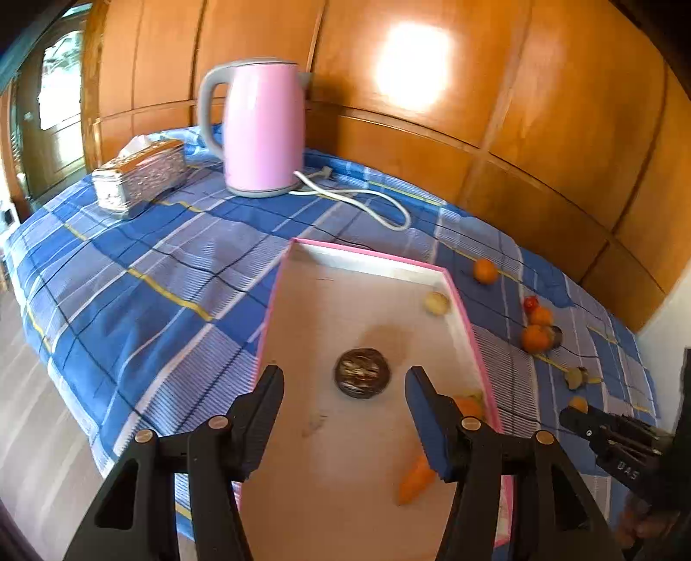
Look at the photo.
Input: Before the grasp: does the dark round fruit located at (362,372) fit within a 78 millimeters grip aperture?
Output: Yes
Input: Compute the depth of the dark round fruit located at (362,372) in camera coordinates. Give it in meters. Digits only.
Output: 0.190
